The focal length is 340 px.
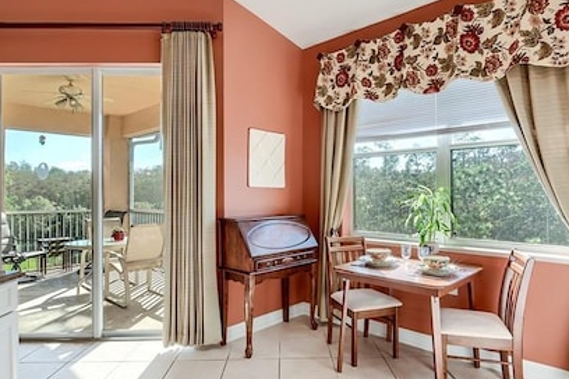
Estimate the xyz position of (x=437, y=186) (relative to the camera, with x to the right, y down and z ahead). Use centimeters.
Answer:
(130, -3, 286)

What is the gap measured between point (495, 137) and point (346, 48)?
5.20 feet

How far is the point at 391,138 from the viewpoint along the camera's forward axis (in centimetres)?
318

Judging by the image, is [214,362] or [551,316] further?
[214,362]

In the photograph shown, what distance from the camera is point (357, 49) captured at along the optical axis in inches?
124

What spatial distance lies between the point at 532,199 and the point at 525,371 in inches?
46.5

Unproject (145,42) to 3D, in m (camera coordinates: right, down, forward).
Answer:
(-1.18, -1.26, 2.95)

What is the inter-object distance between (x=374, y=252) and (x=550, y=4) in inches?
78.4

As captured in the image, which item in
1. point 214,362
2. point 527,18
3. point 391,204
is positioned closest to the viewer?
point 527,18

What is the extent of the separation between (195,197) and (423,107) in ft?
6.86

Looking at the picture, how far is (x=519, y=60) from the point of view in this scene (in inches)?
86.6

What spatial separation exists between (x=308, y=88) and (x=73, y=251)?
2.73 metres

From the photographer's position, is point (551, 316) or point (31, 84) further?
point (31, 84)

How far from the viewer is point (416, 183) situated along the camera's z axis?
301 cm

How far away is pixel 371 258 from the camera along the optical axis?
103 inches

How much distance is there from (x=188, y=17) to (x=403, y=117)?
6.80ft

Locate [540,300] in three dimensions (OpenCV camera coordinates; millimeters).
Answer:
(1721, 743, 2237)

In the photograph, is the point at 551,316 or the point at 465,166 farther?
the point at 465,166

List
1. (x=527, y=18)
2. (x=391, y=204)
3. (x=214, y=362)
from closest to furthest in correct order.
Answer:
(x=527, y=18), (x=214, y=362), (x=391, y=204)

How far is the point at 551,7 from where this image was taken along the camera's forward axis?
208 centimetres

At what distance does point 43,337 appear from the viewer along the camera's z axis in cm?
299

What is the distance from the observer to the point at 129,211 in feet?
10.1

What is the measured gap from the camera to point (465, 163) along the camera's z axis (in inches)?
107
